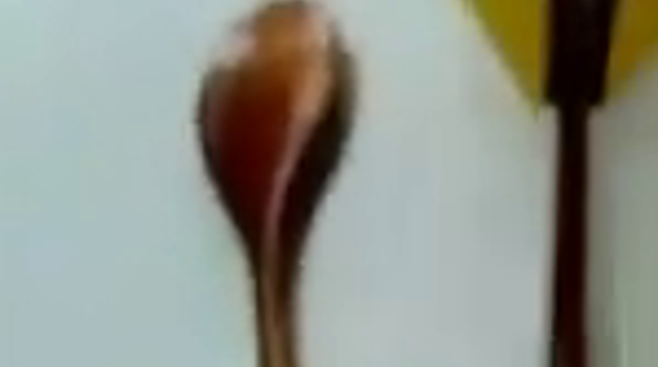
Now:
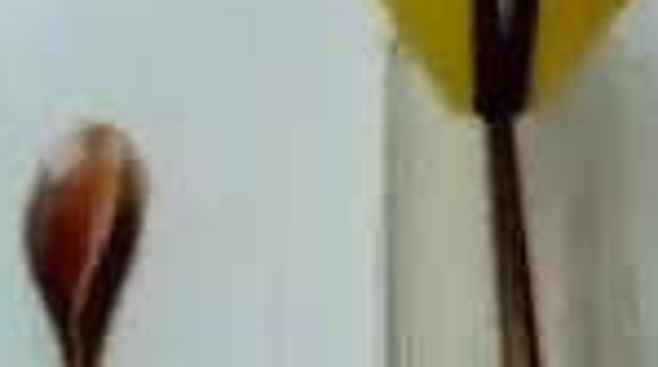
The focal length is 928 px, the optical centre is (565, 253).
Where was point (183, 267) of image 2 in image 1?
[404, 174]
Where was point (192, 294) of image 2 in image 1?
[417, 205]
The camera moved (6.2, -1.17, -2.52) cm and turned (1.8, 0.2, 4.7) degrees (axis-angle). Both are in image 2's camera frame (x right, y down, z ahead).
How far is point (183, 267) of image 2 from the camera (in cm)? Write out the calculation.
Match in image 1: (404, 174)
Lens distortion: too large to triangulate
Estimated depth ~ 22.7 cm
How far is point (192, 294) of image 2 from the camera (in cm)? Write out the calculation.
Match in image 1: (417, 205)
Lens distortion: too large to triangulate
Estimated depth ~ 22.3 cm
